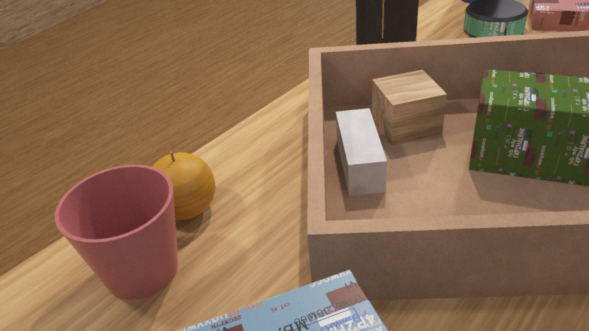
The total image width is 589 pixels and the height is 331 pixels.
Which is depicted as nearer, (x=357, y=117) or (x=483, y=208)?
(x=483, y=208)

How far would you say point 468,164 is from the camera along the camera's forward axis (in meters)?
0.53

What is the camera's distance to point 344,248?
1.227 ft

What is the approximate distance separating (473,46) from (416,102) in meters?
0.11

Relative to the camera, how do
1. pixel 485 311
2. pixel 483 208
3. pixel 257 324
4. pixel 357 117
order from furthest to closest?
pixel 357 117
pixel 483 208
pixel 485 311
pixel 257 324

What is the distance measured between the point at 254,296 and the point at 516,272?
0.657 ft

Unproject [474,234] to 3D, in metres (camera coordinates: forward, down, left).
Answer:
(0.362, 0.047, -0.125)

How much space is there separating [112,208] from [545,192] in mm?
390

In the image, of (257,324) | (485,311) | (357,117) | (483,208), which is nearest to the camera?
(257,324)

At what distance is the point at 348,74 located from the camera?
1.995ft

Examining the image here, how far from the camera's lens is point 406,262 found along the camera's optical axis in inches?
15.00

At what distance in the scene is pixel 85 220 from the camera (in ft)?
1.41

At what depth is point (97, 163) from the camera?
80.59 inches

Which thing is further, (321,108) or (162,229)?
(321,108)

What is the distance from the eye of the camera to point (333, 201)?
0.50 m

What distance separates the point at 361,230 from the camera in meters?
0.36

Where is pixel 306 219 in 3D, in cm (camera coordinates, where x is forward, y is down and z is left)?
(48.7, 5.0, -1.1)

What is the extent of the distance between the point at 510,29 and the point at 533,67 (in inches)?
6.15

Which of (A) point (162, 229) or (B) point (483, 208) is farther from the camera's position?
(B) point (483, 208)

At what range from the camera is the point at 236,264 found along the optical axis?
0.45 meters

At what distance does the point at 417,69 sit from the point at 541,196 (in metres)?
0.20

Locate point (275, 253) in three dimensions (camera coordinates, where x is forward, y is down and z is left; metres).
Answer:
(0.456, 0.077, 0.016)

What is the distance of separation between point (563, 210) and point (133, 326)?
1.242ft
